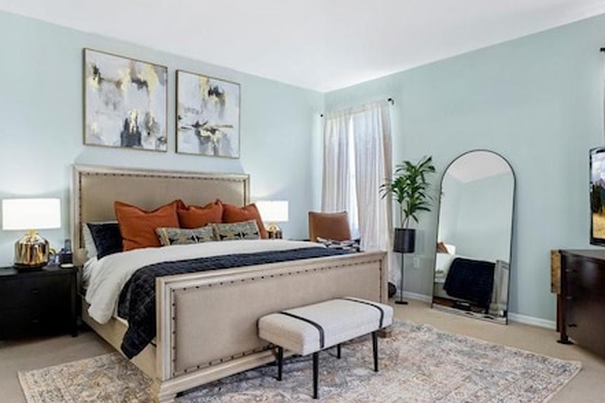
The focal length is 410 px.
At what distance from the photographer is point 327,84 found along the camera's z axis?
5.64m

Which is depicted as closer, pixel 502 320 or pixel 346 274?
pixel 346 274

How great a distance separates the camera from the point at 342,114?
563 centimetres

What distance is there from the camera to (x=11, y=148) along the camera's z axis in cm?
344

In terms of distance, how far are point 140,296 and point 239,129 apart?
310cm

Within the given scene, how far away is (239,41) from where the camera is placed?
4113 millimetres

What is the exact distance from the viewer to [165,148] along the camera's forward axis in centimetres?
439

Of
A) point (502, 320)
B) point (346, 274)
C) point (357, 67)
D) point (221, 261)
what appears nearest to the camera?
point (221, 261)

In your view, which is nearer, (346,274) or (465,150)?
(346,274)

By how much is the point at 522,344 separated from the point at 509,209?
134cm

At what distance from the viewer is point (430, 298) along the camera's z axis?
471 centimetres

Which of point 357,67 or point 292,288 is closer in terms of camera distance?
point 292,288

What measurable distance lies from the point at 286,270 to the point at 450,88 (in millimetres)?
3074

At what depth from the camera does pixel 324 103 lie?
6035 mm

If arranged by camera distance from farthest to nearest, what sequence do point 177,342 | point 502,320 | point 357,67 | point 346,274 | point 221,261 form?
point 357,67 > point 502,320 > point 346,274 > point 221,261 > point 177,342

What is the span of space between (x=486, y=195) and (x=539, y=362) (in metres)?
1.79

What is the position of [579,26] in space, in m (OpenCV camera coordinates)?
(2.45, -1.55, 3.66)

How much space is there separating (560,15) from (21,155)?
4878 mm

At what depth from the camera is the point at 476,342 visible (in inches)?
133

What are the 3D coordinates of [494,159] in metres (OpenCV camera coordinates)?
(1.96, -0.43, 4.21)

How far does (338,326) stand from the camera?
2.44 m

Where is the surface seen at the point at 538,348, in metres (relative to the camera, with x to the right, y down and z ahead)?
(1.84, 1.15, 3.24)

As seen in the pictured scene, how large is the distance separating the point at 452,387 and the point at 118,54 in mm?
4113
